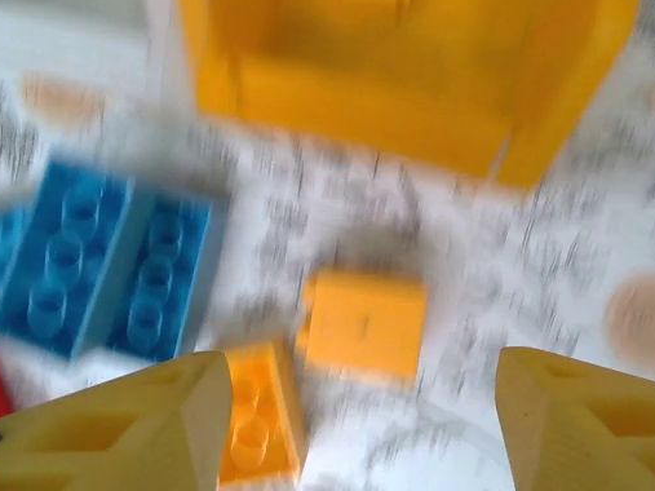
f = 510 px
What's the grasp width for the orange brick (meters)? 0.040
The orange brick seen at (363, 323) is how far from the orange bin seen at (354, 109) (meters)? 0.072
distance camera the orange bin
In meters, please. 0.166
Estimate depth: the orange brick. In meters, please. 0.171
